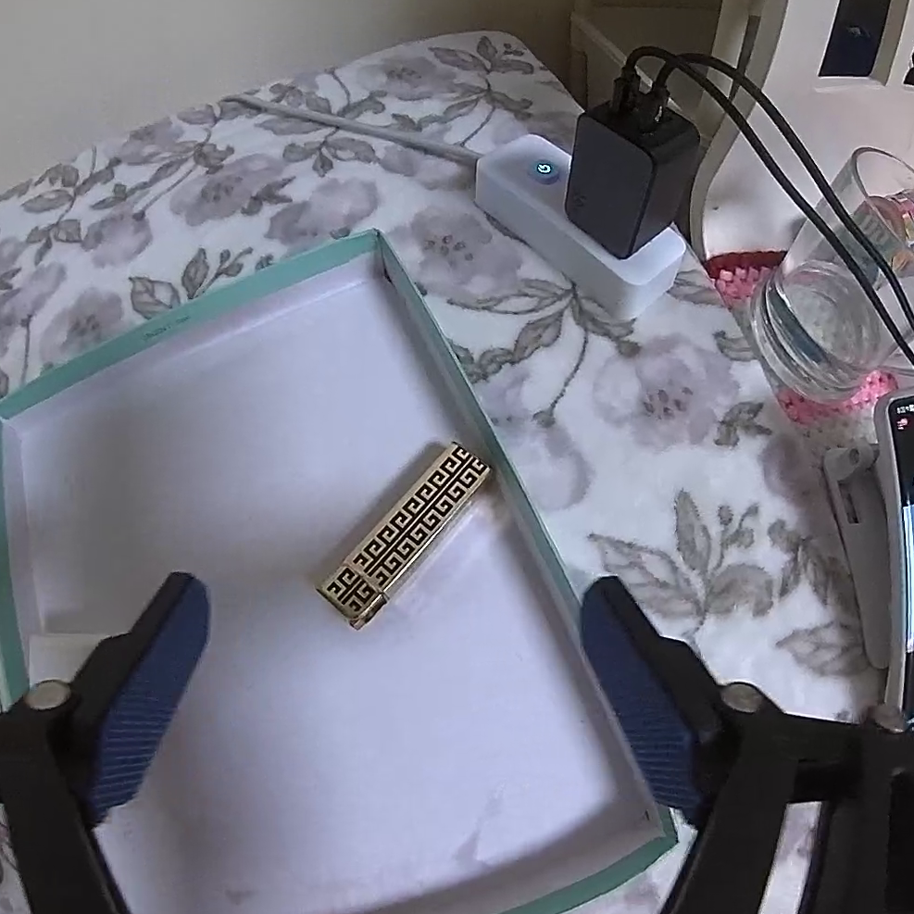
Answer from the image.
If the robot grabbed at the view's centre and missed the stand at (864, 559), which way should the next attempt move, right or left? right
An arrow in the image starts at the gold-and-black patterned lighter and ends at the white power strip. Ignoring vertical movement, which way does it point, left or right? right
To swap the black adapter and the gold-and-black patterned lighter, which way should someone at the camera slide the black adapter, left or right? left
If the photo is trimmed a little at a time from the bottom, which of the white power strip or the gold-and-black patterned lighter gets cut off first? the gold-and-black patterned lighter
